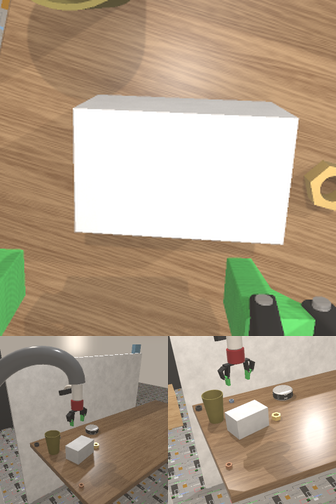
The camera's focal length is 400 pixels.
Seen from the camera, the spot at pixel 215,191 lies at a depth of 10 inches.
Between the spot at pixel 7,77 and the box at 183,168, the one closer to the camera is the box at 183,168.
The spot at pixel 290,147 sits 9 inches from the camera.
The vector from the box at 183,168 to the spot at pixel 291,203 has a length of 5 inches.
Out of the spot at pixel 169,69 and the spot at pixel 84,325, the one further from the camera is the spot at pixel 84,325.
